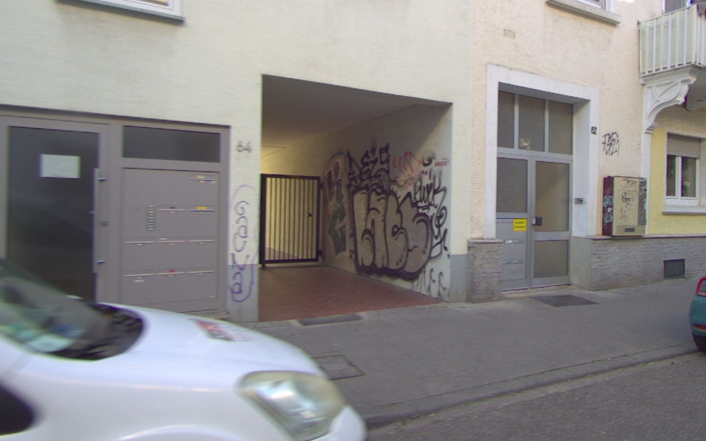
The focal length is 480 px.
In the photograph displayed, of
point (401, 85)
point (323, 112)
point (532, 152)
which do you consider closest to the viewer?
point (401, 85)

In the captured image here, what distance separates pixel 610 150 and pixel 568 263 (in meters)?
2.19

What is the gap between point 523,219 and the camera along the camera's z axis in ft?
26.3

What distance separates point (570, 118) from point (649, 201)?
8.33 feet

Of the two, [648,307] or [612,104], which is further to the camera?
[612,104]

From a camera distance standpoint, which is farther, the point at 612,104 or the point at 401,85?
the point at 612,104

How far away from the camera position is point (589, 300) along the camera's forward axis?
7251 mm

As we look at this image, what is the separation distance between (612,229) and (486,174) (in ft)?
9.41

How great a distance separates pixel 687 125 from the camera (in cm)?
962

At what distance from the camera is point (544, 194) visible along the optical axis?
9140mm

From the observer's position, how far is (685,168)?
405 inches

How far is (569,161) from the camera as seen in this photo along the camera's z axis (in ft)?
27.7

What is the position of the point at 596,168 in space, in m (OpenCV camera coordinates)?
(4.41, -0.91, 8.33)

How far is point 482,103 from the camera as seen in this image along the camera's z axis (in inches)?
280

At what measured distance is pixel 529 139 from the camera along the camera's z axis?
954 centimetres

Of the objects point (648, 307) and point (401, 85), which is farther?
point (648, 307)

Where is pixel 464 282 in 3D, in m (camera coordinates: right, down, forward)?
(1.68, 0.89, 7.13)

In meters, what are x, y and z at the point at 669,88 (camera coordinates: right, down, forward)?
(5.88, -2.36, 8.37)

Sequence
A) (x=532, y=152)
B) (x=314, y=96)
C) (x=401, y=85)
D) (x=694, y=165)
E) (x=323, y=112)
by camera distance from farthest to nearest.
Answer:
(x=694, y=165), (x=323, y=112), (x=532, y=152), (x=314, y=96), (x=401, y=85)

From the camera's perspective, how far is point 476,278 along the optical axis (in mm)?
7070

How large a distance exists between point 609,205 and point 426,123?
3.73 m

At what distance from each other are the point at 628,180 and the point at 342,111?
5352 mm

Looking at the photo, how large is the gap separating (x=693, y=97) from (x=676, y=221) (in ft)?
8.23
